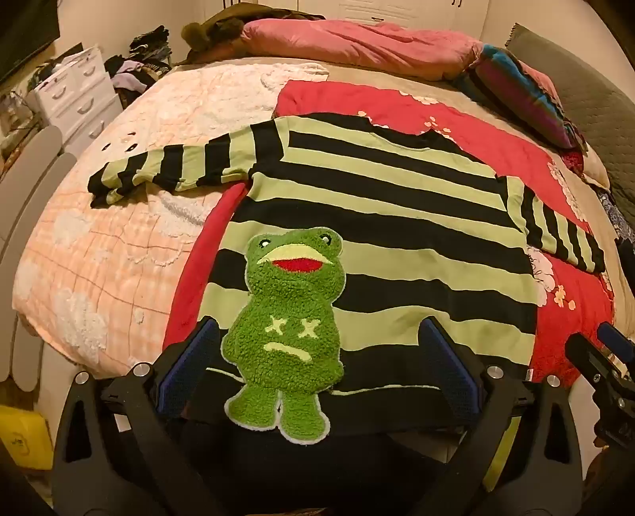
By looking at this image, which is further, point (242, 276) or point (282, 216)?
point (282, 216)

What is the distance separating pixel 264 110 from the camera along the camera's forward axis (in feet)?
1.494

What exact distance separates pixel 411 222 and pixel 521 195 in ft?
0.971

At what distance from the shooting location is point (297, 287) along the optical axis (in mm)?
217

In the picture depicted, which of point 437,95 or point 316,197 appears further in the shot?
point 437,95

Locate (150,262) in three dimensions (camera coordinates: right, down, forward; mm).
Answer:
(-214, 13, 260)

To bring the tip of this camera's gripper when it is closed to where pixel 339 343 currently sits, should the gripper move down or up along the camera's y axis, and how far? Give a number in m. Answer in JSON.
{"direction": "down", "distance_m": 0.045}

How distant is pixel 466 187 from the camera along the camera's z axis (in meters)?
0.351

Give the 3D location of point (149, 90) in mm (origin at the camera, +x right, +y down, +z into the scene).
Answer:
(-631, -610, 602)

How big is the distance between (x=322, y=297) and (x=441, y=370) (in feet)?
0.491

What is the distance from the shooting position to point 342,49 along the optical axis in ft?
2.075

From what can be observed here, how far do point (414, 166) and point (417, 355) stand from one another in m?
0.300

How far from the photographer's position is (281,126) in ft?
1.251

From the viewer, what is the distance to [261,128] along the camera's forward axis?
38.3 cm

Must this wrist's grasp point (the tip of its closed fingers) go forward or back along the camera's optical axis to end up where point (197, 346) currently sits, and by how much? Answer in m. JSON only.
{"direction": "back", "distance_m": 0.044}

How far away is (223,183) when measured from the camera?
1.088ft

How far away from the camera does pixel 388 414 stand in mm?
180

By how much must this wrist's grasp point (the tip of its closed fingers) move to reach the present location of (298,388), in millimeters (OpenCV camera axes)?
(-14, 64, 28)

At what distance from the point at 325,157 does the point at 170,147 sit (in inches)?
11.03

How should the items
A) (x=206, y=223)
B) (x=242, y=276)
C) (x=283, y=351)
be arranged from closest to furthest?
(x=283, y=351)
(x=242, y=276)
(x=206, y=223)

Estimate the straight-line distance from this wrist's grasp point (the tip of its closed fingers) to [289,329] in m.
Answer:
0.074

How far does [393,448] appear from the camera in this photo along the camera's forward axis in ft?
0.538

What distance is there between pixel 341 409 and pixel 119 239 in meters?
0.365

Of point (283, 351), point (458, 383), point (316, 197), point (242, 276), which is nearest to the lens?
point (458, 383)

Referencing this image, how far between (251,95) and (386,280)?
0.545 metres

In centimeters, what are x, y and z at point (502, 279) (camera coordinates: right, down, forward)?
(24.4, 3.5, 25.4)
